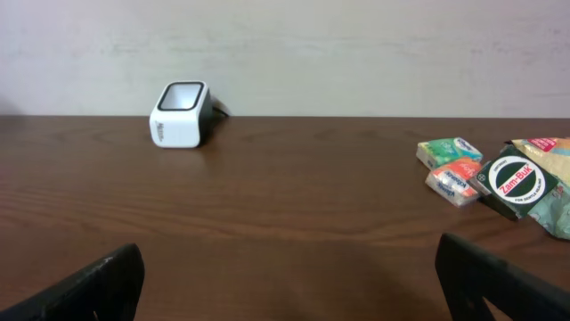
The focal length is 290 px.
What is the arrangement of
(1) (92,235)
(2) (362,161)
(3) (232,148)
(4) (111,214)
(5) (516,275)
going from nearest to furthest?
(5) (516,275)
(1) (92,235)
(4) (111,214)
(2) (362,161)
(3) (232,148)

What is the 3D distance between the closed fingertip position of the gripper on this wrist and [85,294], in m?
0.05

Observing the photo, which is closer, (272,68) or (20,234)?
(20,234)

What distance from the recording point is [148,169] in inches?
17.88

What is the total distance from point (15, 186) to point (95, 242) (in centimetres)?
22.0

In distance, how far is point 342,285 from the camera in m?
0.27

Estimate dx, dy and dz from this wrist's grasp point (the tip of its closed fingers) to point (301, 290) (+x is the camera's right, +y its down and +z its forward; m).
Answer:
(0.018, 0.087, 0.173)

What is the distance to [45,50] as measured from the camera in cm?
58.9

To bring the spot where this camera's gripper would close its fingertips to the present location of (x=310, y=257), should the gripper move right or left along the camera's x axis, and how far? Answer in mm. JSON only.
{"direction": "right", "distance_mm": 29}

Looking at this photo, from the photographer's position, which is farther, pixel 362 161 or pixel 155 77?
pixel 155 77

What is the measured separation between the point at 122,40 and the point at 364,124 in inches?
19.86

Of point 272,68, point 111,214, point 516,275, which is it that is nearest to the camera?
point 516,275

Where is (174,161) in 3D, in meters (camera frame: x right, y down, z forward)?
(-0.177, 0.004, 0.473)

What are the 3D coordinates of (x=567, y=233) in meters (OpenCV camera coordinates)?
(0.298, 0.077, 0.300)

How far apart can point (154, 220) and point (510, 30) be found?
64.5 centimetres

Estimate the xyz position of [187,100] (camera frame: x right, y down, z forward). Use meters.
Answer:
(-0.168, -0.105, 0.511)

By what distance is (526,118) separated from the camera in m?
0.57

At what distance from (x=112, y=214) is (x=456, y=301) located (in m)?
0.39

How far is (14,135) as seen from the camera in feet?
1.91

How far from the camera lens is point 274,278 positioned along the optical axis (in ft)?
0.92

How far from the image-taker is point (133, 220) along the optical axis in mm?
356

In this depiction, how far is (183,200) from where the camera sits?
0.39 meters

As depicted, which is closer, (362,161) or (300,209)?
(300,209)

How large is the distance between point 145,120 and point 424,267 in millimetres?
585

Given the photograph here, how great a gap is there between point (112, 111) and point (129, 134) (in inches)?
4.97

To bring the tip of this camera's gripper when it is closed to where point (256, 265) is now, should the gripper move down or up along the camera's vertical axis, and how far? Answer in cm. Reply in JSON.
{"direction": "down", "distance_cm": 7.3}

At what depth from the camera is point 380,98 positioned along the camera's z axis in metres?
0.58
